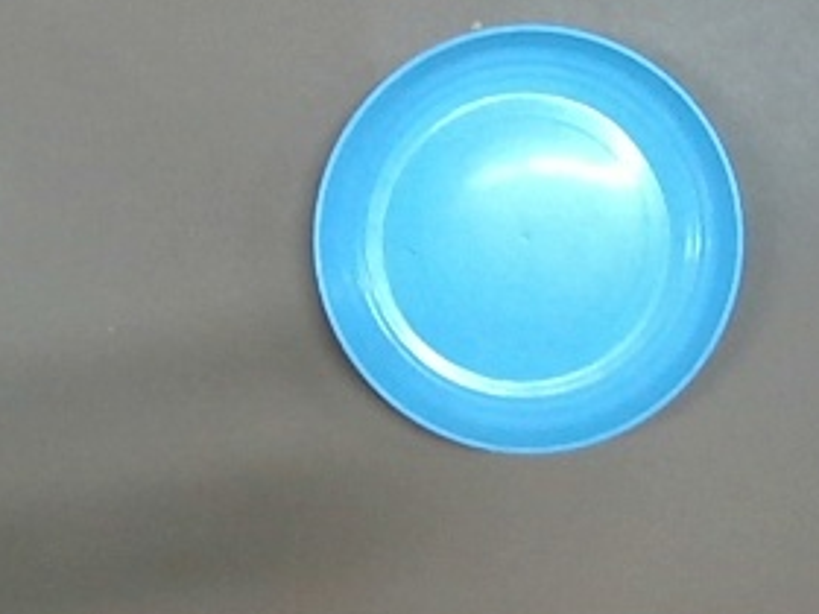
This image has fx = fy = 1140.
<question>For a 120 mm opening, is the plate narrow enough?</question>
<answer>no</answer>
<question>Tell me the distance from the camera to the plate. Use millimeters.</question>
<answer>539 mm</answer>
